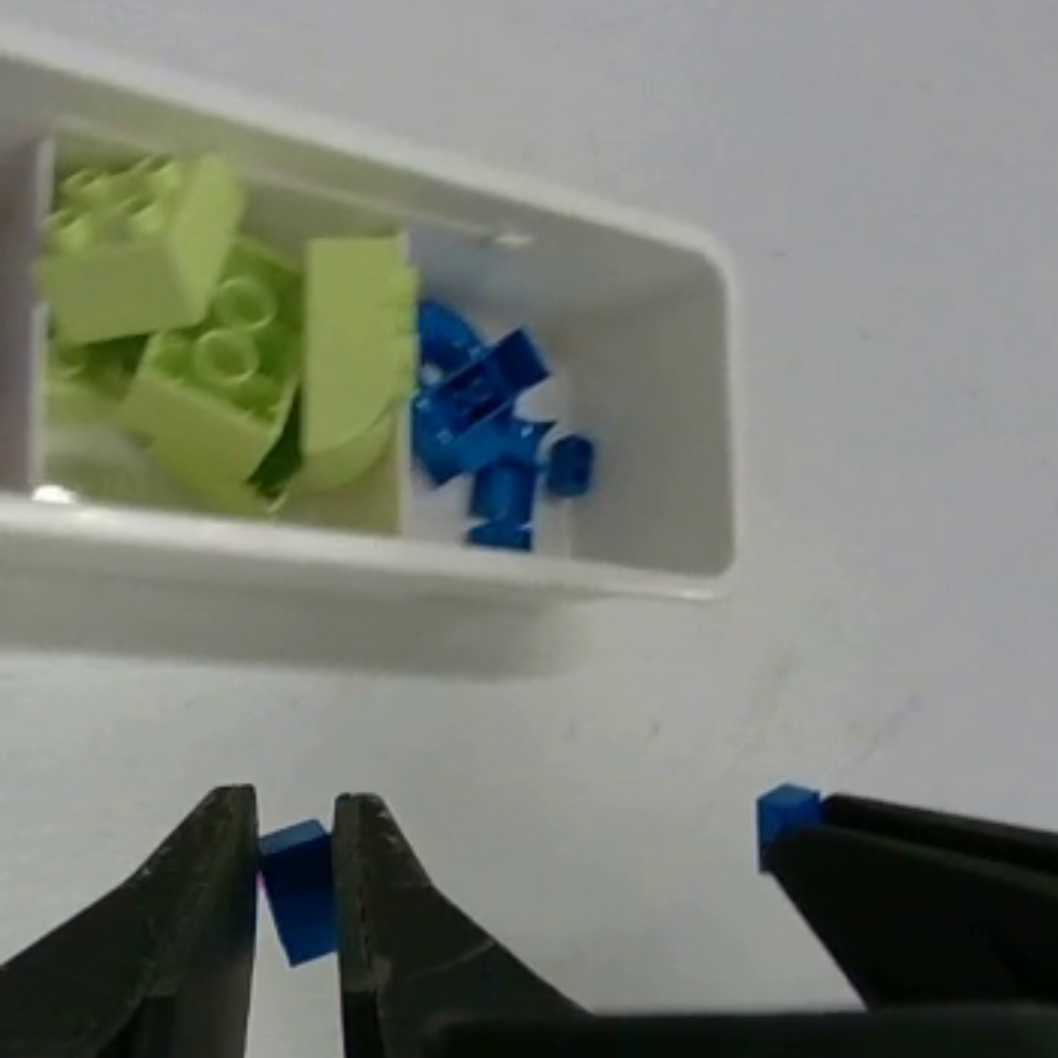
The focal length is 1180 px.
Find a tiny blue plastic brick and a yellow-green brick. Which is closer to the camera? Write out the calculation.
Tiny blue plastic brick: at (296, 854), depth ~ 14.8 cm
Yellow-green brick: at (143, 233), depth ~ 23.0 cm
Compare the depths: 14.8 < 23.0
Closer to the camera: tiny blue plastic brick
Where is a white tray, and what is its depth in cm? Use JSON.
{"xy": [625, 293], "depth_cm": 32.2}
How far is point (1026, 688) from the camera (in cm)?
45.3
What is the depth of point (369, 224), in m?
0.284
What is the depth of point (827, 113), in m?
0.428
